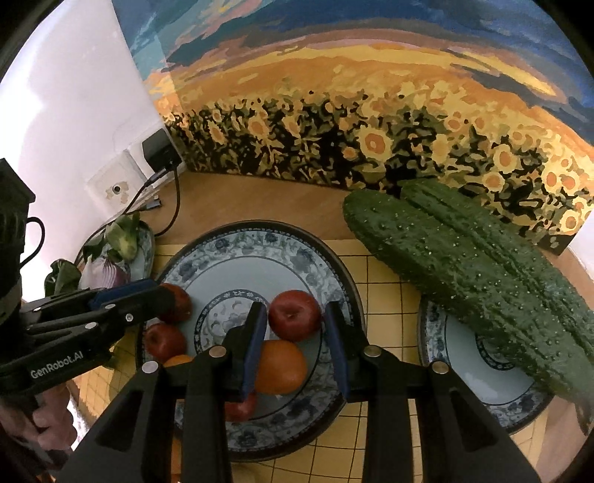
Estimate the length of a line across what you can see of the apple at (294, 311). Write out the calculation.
True span ≈ 2.9 cm
Endpoints: (294, 289), (294, 342)
Apparent span = 342 − 289 = 53 px
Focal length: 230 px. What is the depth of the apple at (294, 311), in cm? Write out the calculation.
Distance = focal length × true span / apparent span = 230 × 2.9 / 53 = 12.6 cm
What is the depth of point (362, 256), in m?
0.167
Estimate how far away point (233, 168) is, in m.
0.268
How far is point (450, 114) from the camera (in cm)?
10.6
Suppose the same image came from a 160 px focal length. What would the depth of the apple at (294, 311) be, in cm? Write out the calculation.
Distance = focal length × true span / apparent span = 160 × 2.9 / 53 = 8.8 cm
